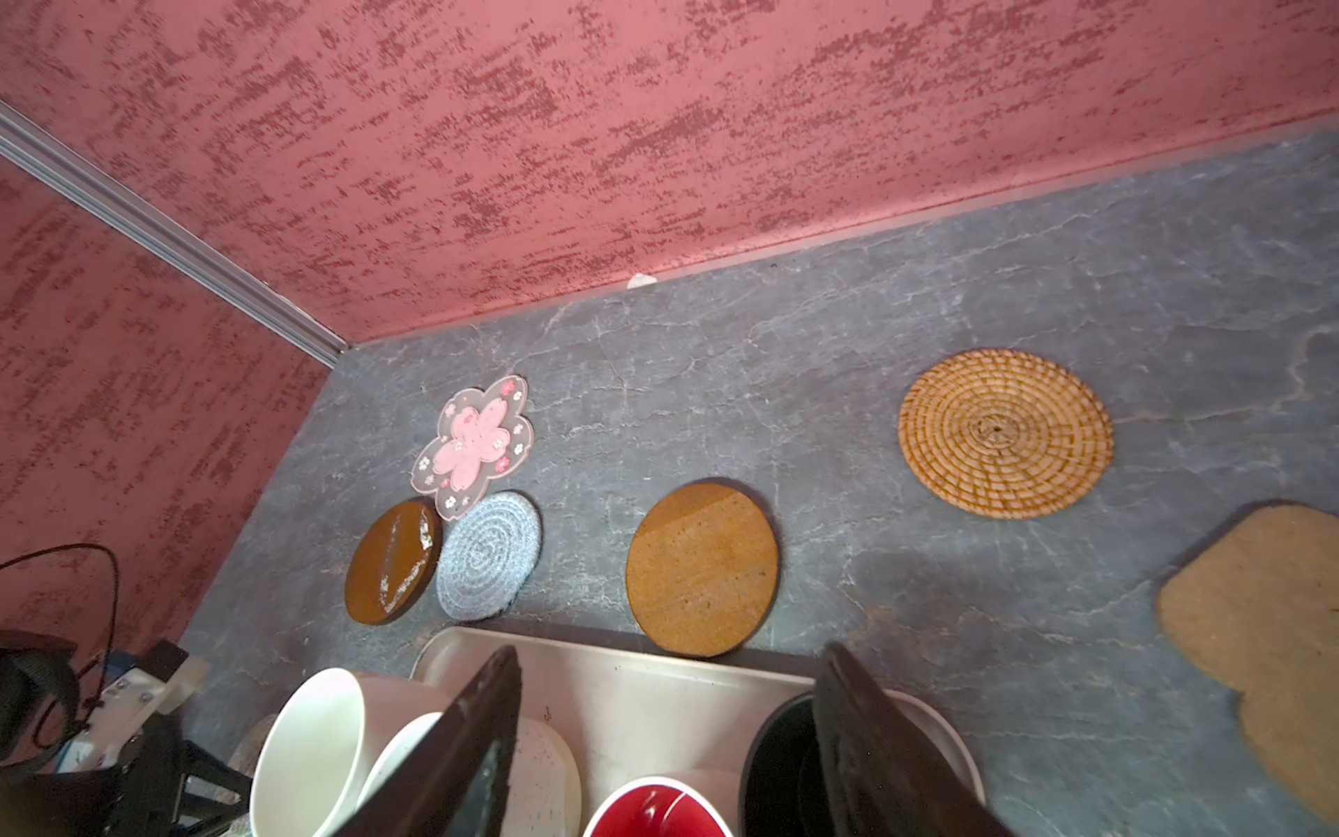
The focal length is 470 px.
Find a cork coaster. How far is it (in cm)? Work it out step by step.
Location: (704, 542)
Opposite edges: (628, 562), (777, 577)
Apparent size = √((777 − 628)² + (577 − 562)²) = 150 px
True size ≈ 10.7 cm
Depth = focal length × true size ÷ apparent size = 470 × 10.7 ÷ 150 = 33.5 cm
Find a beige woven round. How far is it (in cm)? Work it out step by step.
Location: (1001, 425)
Opposite edges: (1005, 350), (1005, 518)
Apparent size = 518 − 350 = 168 px
True size ≈ 10.5 cm
Depth = focal length × true size ÷ apparent size = 470 × 10.5 ÷ 168 = 29.4 cm
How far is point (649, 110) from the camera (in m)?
0.386
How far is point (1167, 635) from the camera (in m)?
0.218
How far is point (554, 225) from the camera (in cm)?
50.2
